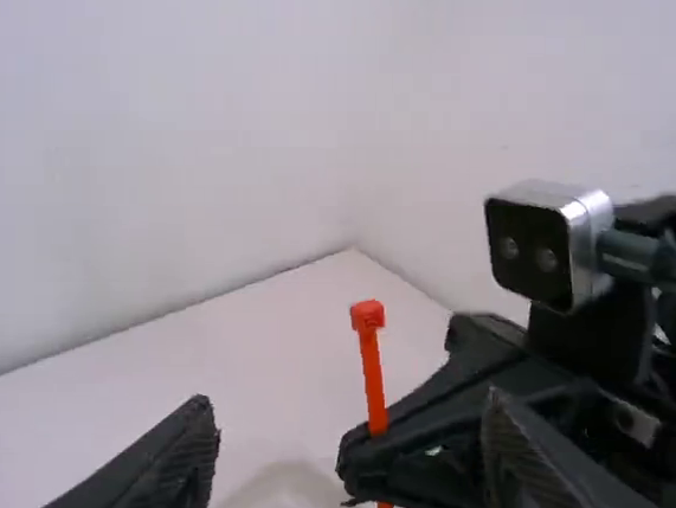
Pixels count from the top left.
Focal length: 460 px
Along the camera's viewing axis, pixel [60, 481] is 42.1 cm out.
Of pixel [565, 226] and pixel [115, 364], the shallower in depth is pixel [565, 226].
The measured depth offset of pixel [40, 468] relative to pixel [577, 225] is 27.5 cm.
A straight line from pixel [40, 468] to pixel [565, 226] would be 48.6 cm long.
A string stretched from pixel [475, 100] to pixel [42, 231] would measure 74.4 cm.
